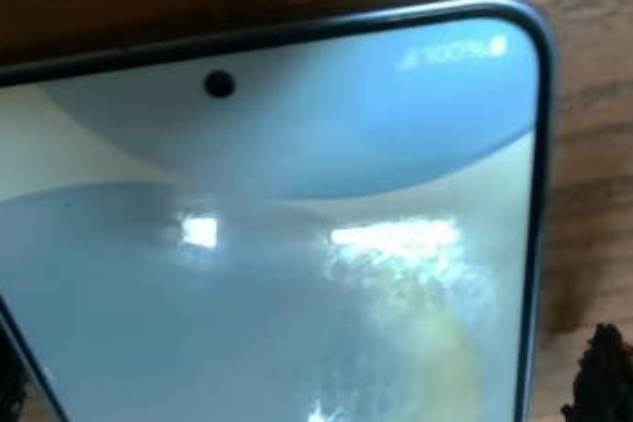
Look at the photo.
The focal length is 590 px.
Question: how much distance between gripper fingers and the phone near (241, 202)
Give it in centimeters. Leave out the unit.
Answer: 3.7

